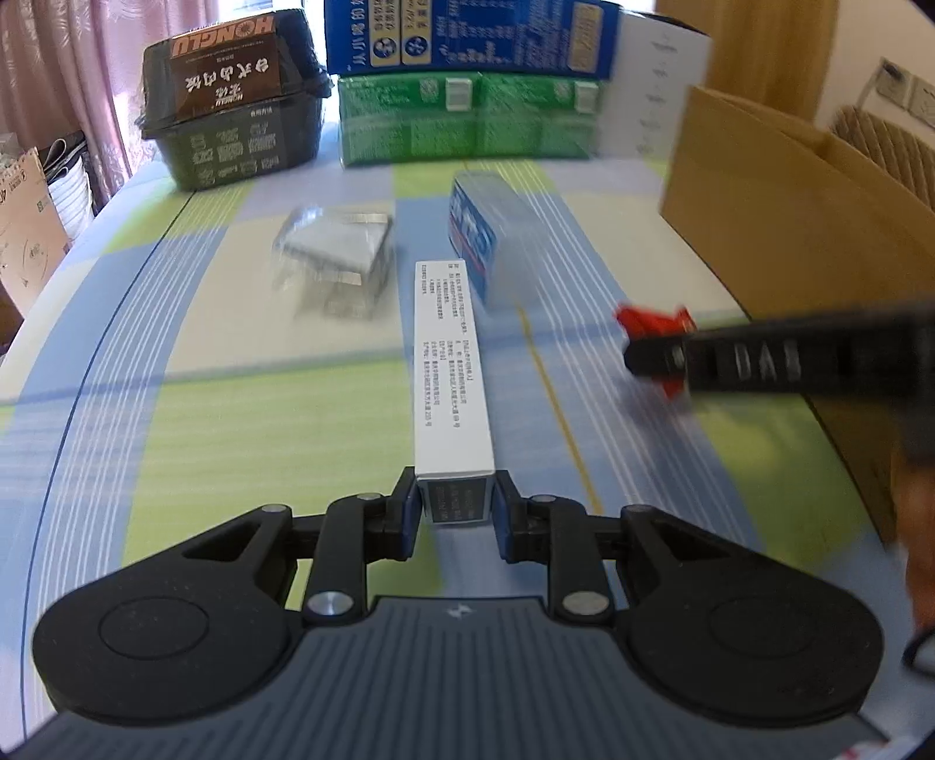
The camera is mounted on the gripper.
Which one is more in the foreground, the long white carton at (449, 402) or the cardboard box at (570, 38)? long white carton
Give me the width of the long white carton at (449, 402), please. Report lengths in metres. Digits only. 0.024
